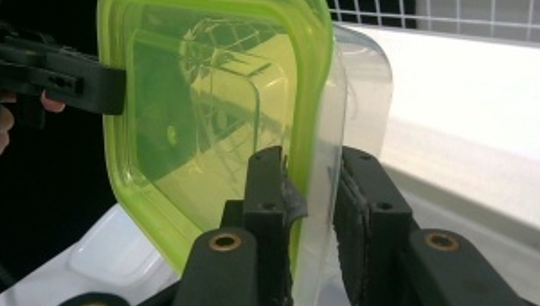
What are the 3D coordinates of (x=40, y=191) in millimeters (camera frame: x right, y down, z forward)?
(-648, 110, 1110)

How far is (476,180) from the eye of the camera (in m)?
0.186

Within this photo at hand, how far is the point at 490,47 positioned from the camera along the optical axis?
27.4 centimetres

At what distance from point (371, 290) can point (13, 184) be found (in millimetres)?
1213

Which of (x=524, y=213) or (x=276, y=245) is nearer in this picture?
(x=276, y=245)

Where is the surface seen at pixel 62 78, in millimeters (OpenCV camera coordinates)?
(-116, -42, 220)

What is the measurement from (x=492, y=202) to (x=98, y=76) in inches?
8.32

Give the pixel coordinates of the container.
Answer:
(193, 94)

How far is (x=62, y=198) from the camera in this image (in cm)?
116.1

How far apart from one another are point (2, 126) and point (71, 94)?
5.5cm

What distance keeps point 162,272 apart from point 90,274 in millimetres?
106

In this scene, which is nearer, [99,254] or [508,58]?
[508,58]

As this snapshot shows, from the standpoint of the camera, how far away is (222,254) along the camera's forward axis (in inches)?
2.56

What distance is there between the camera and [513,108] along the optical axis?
0.721 ft

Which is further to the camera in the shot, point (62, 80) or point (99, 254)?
point (99, 254)

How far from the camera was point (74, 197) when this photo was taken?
1.184m

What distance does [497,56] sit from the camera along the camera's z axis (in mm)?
263

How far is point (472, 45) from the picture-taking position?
0.283m
